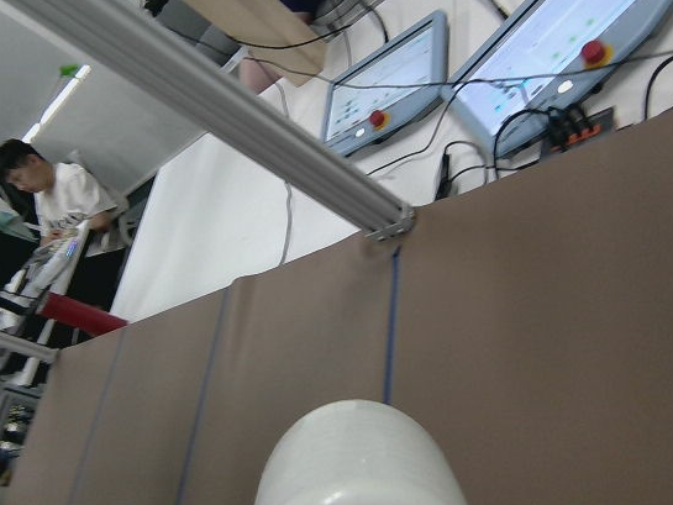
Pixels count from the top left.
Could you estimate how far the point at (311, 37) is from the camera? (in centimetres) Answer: 135.9 centimetres from the camera.
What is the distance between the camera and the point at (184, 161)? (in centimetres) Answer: Its depth is about 177.3 centimetres.
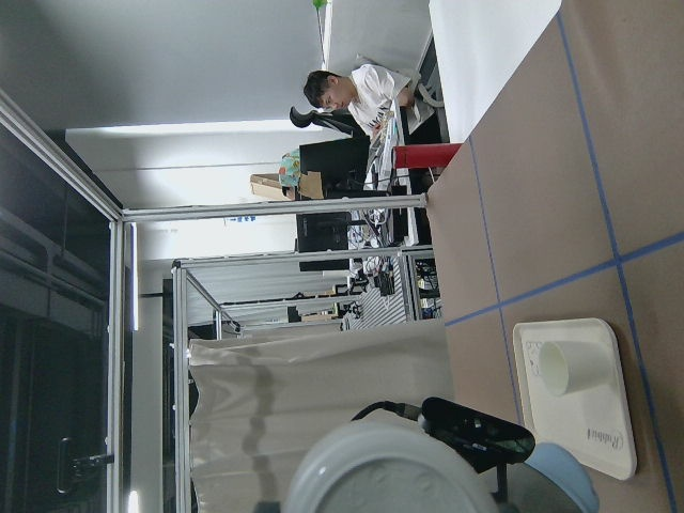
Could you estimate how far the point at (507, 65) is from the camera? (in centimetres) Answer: 116.3 centimetres from the camera.
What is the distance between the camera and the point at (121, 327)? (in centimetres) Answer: Its depth is about 136.4 centimetres.
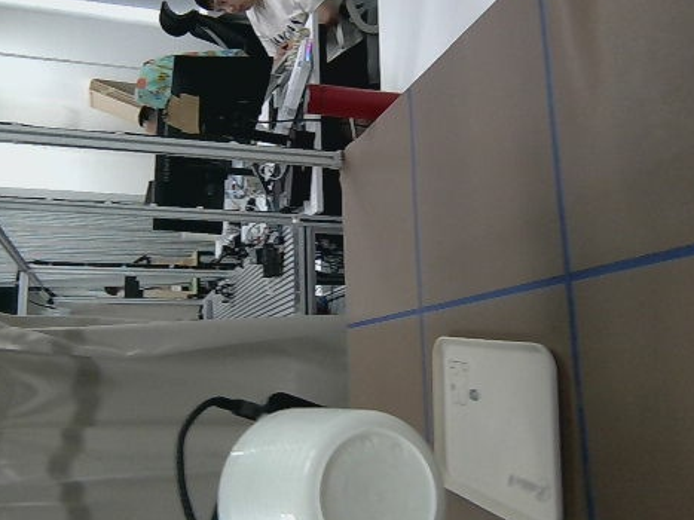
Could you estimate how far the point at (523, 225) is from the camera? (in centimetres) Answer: 86.9 centimetres from the camera.
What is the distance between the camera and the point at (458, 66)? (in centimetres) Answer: Its depth is about 105.0 centimetres.
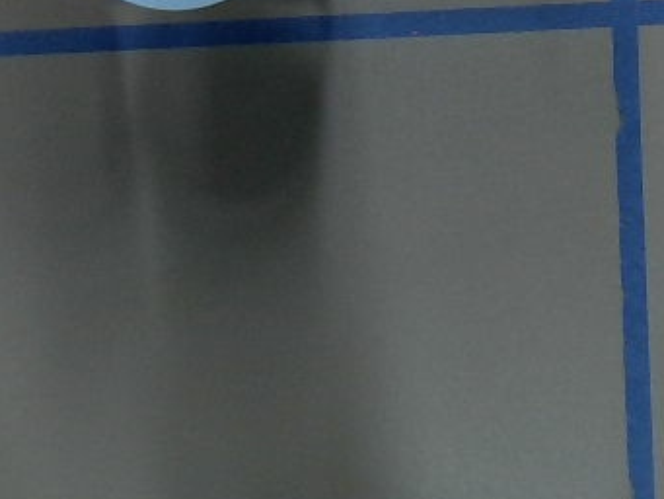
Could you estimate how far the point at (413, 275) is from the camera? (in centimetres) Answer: 35.3 centimetres from the camera.
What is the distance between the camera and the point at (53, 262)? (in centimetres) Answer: Its depth is about 36.9 centimetres.
